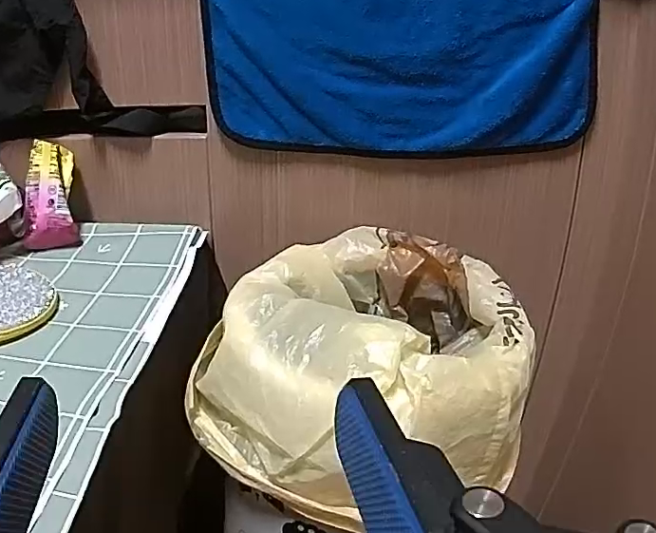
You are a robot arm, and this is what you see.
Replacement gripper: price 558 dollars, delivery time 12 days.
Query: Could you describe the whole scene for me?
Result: A bin lined with a pale yellow bag stands against brown wood-look panels, with some crumpled brown plastic inside it. A blue towel with a dark border hangs above, and to the left is a table with a green-grey grid-patterned cover holding a pink and yellow packet and a round sparkly object. The dark fingers of a gripper, with blue ridged pads, reach in from the bottom.
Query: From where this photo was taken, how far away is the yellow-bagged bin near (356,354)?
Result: 35.1 centimeters or so.
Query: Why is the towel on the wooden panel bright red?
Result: The towel is actually blue, with a dark edge.
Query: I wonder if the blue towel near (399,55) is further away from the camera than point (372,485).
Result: Yes.
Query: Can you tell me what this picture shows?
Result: A gripper with blue-ridged fingers is pointed at a bin lined with a pale yellow plastic bag, next to a table with a checked cover and below a hanging blue towel.
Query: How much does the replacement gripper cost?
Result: The replacement gripper costs 558 dollars.
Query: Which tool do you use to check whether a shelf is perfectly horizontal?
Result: A spirit level.
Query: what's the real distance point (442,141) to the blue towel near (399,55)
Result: Best guess: 8.6 centimeters.
